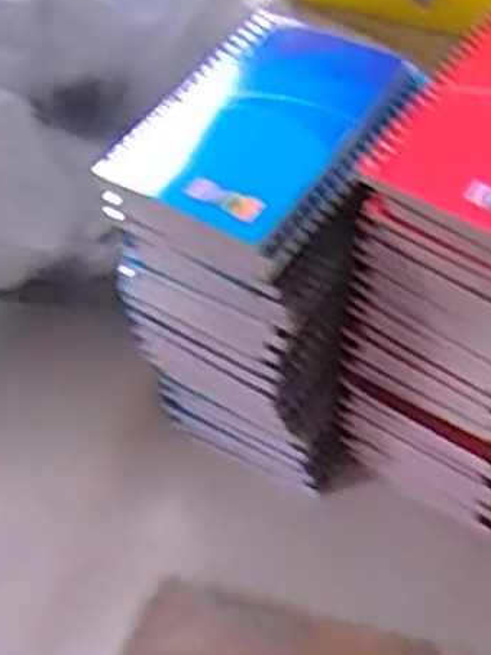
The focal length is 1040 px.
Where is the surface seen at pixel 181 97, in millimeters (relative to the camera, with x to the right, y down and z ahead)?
(-28, -100, 445)

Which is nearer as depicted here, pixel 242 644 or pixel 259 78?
pixel 259 78

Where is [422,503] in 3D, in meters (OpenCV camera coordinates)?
(0.090, 0.089, 0.539)

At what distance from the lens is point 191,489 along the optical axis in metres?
0.556

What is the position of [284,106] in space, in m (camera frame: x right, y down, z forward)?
(0.017, -0.096, 0.447)

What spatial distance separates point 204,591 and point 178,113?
23.4 cm

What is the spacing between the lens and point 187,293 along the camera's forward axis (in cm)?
46.8

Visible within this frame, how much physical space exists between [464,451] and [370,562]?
0.243ft

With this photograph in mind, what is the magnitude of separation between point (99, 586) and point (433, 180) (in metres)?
0.264

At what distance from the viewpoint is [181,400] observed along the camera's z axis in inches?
22.12

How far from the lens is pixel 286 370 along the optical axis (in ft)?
1.555

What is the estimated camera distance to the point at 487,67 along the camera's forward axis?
0.447 metres

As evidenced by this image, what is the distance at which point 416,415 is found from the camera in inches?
19.94

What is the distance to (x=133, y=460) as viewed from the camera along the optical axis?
22.37 inches

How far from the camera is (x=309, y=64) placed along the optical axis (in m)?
0.449

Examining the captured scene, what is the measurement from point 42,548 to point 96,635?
5.7 centimetres

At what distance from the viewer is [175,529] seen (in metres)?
0.543

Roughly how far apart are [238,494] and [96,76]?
24.5cm

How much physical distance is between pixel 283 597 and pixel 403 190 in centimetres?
22.1

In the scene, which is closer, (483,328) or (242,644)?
(483,328)
